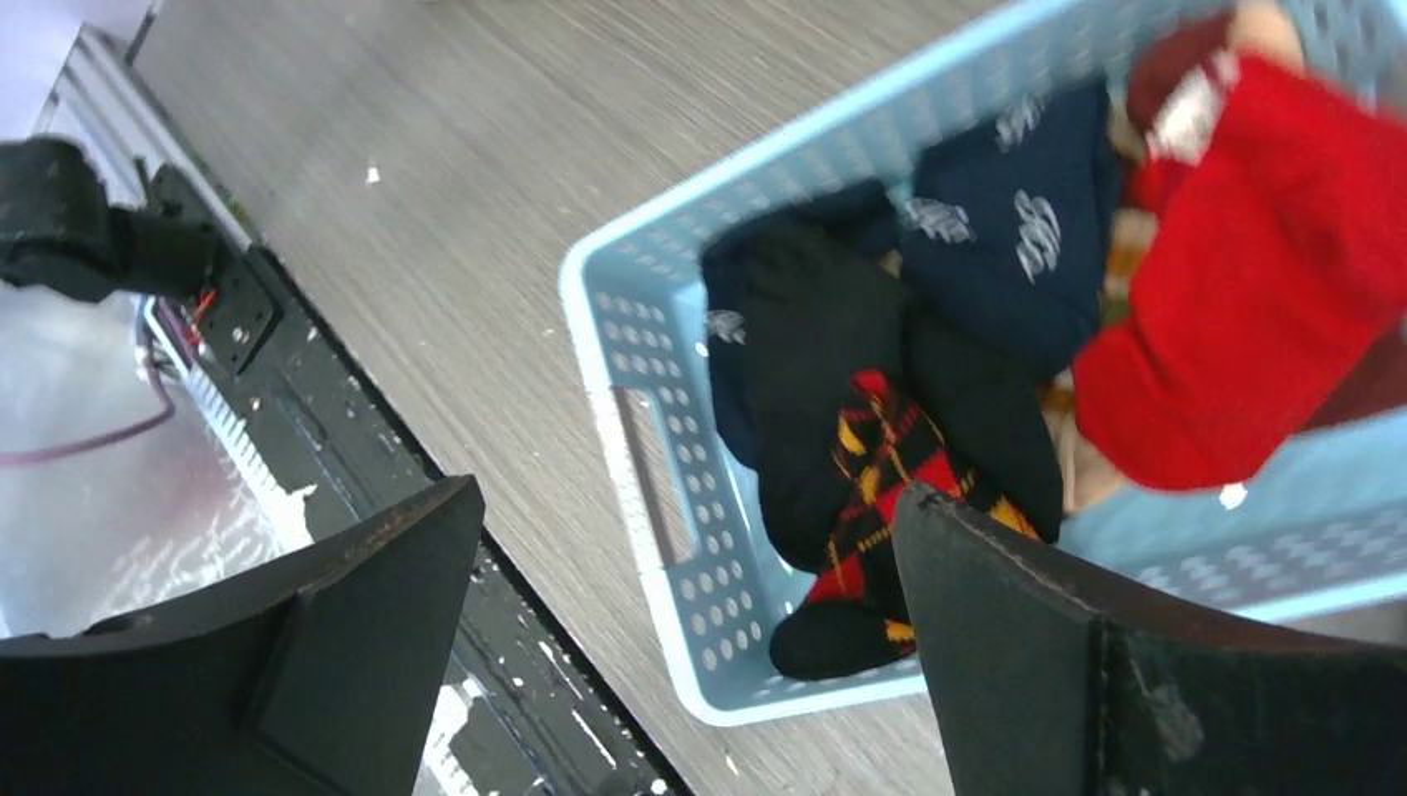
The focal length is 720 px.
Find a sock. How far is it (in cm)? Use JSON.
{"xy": [1268, 299], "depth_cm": 23.4}
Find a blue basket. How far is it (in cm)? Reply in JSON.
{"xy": [1281, 559], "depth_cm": 23.5}
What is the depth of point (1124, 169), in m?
0.260
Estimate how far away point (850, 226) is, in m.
0.321
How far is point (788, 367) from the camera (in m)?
0.315
